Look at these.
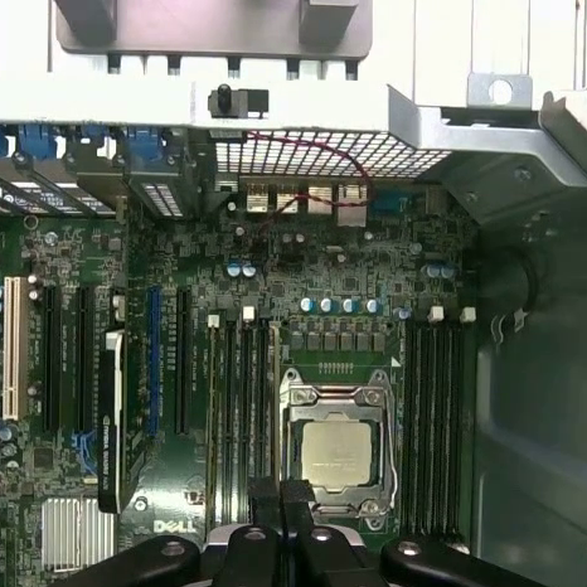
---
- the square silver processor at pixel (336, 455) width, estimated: 1.7 inches.
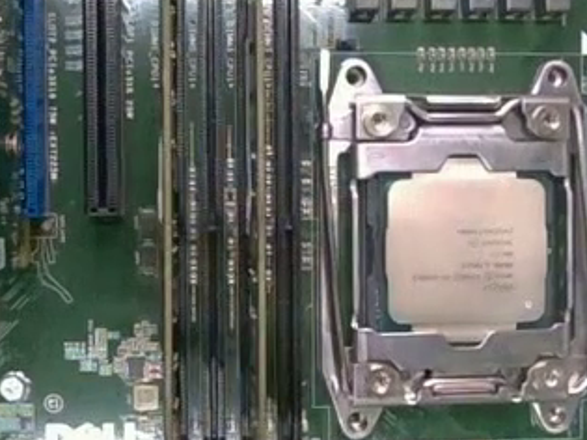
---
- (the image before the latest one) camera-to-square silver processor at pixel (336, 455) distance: 12.2 inches.
